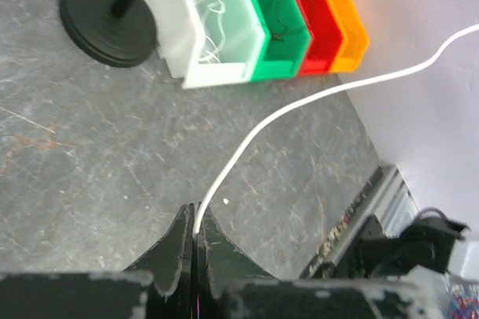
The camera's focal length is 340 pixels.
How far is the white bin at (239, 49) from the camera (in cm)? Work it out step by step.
Actual span: about 13.4 cm
Opposite edges: (157, 34), (260, 24)
Apparent span = sqrt((260 - 157)^2 + (34 - 24)^2) = 103 px
Distance from the camera = focal length * actual span / apparent span = 340 * 13.4 / 103 = 44.2 cm
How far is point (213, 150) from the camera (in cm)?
43.9
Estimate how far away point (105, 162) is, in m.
0.343
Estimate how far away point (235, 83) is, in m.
0.506
